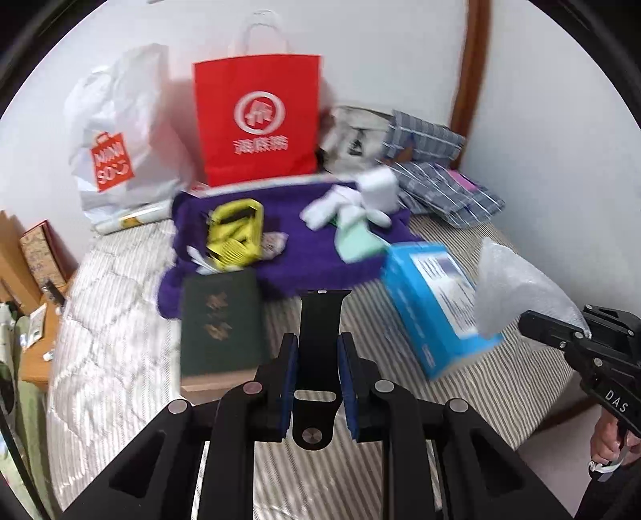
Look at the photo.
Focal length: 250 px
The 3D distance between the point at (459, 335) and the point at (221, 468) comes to 23.0 cm.
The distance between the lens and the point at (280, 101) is 35.8 cm.
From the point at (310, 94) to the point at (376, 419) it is 48.5 cm.
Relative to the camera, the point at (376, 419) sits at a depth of 6.9 cm.
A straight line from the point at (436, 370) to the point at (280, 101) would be 47.3 cm long.
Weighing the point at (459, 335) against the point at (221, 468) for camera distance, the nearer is the point at (221, 468).
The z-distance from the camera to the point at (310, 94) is 36.2 cm.
